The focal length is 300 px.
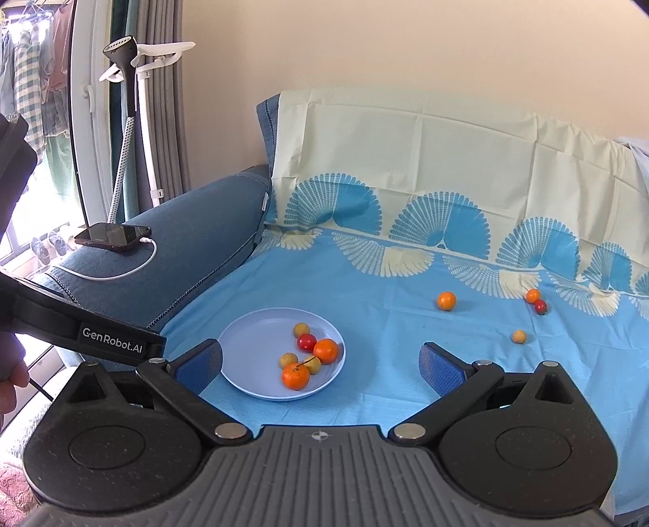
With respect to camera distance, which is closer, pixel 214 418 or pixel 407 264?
pixel 214 418

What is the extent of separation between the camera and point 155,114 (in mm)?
857

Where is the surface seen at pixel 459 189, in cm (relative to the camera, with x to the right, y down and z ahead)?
(35.4, -21.2, 70.5)

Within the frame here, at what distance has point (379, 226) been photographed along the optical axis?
786 millimetres

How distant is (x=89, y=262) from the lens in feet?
1.241

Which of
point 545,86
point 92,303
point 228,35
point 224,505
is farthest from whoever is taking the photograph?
point 228,35

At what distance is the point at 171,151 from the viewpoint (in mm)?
1000

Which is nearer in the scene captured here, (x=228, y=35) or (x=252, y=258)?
(x=252, y=258)

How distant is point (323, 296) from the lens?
0.608 metres

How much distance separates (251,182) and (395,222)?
16.10 inches

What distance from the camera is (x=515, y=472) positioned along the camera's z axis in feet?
0.126

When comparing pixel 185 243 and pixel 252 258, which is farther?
pixel 252 258

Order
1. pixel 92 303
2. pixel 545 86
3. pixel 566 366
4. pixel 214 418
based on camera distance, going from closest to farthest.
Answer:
pixel 214 418 < pixel 92 303 < pixel 566 366 < pixel 545 86

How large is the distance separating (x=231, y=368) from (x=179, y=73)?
1.135 m

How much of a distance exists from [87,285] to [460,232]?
2.673 feet

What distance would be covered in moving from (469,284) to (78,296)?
75.8 centimetres

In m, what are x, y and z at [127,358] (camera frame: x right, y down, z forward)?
(-0.107, 0.047, 0.138)

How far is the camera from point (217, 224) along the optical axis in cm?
63.6

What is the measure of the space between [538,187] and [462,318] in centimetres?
44.3

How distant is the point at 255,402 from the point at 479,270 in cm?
60.6

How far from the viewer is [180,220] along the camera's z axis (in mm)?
558

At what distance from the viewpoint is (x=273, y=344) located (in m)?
0.478

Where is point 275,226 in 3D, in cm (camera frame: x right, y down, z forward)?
(-12.9, -12.6, 83.4)
